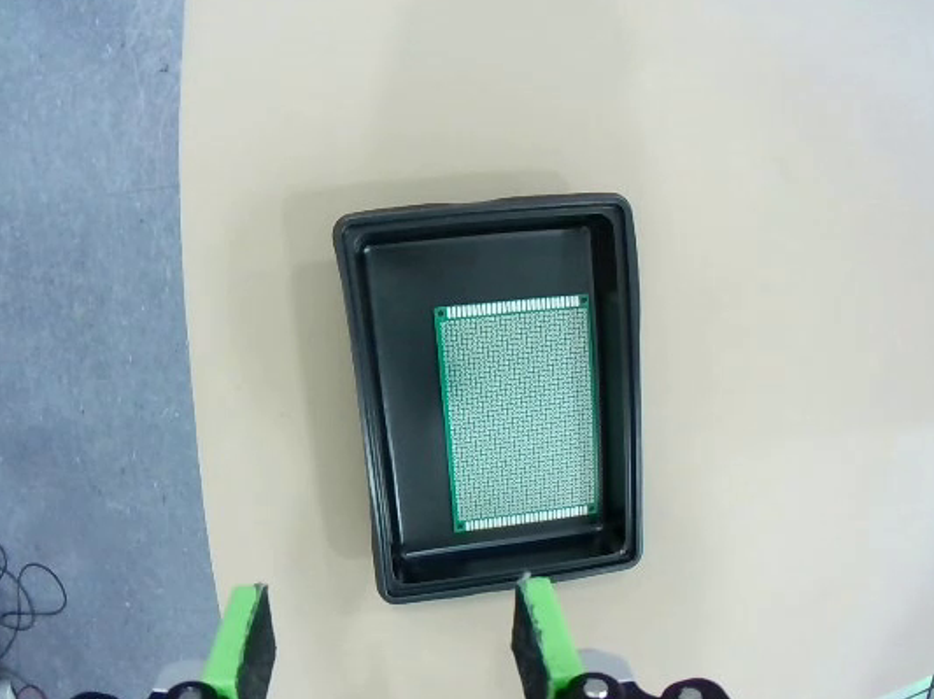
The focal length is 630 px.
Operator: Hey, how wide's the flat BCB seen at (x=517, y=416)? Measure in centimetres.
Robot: Something like 8.2 cm.
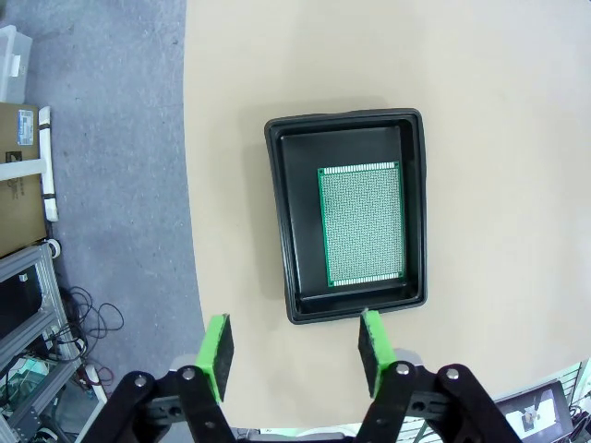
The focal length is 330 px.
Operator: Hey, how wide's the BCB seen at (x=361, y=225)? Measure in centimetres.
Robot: Something like 8.2 cm.
